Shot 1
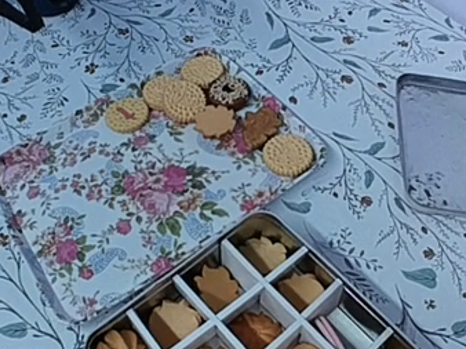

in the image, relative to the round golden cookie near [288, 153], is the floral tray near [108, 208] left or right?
left

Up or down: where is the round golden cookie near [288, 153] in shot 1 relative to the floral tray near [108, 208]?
up

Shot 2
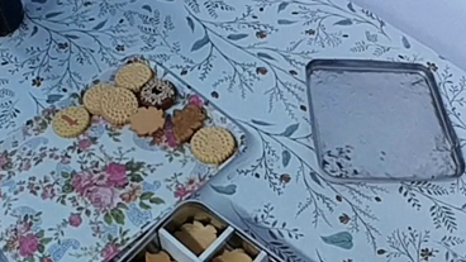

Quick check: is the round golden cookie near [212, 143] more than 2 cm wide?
Yep.

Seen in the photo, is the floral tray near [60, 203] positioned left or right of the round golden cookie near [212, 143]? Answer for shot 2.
left

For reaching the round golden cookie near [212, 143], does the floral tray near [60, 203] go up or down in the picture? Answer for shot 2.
up

